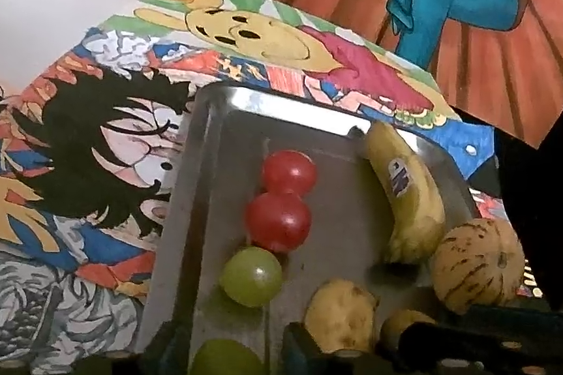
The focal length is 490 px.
With x increasing rightward, is the step dx from the banana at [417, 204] to the image centre positive?
No.

Scanning the image like a line of Arabic text, which would you come to first, the striped yellow melon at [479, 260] or the green round fruit at [250, 278]?
The striped yellow melon.

Pushing the striped yellow melon rightward: does that bring it nearer the image centre?
No.

If the photo is rotated 180 degrees, on which side of the banana does the green round fruit at [250, 278] appear, right or left?
Right.

